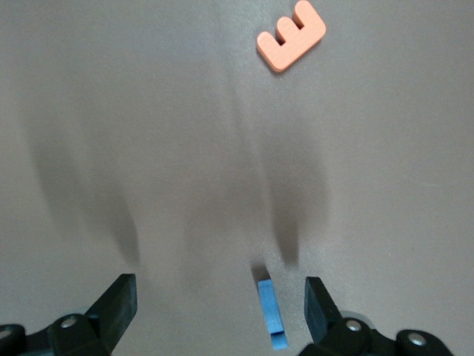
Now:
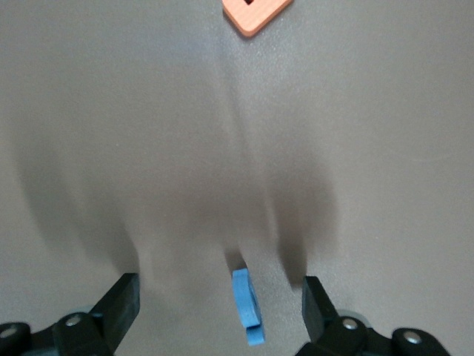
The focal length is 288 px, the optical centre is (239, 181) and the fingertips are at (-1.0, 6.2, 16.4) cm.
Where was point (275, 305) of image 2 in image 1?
[295, 313]
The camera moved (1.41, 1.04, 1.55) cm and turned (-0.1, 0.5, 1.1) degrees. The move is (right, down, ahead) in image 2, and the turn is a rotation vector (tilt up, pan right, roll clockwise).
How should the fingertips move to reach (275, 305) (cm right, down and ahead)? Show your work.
In image 1: (295, 313)
Lens distortion: small
Without the rotation = (295, 313) rotated by (0.1, -0.5, -1.1) degrees = (295, 311)
Disparity in x = 295 − 275 = 20 px
Pixels from centre = 295 − 239 = 56 px
Depth = (focal length × move right − pixels from centre × move ahead) ÷ disparity = (288 × 1.41 − 56 × 1.55) ÷ 20 = (406.08 − 86.8) ÷ 20 = 319.28 ÷ 20 = 16.0 cm
Right of the camera = (x − centre x) × depth ÷ focal length = (275 − 239) × 16.0 ÷ 288 = 2.0 cm
Down from the camera = (y − centre y) × depth ÷ focal length = (305 − 181) × 16.0 ÷ 288 = 6.9 cm
Offset = (right, down, depth) − fingertips = (2.0, 6.9, 16.0) − (-1.0, 6.2, 16.4) = (3.0, 0.7, -0.4) cm
Between the fingers? maybe
